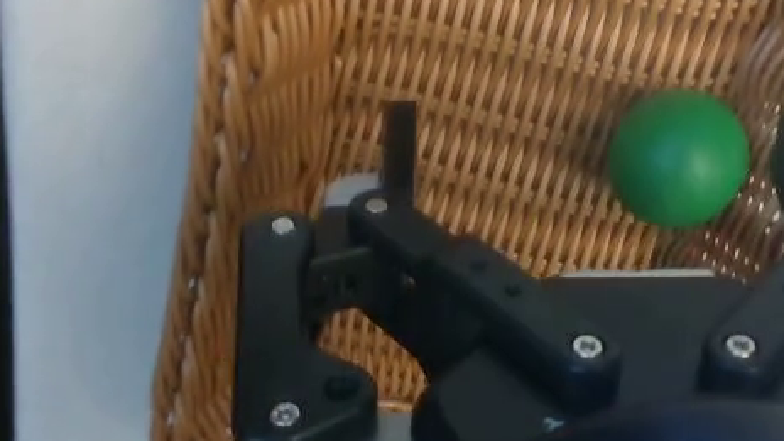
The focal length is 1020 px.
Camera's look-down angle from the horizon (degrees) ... 60
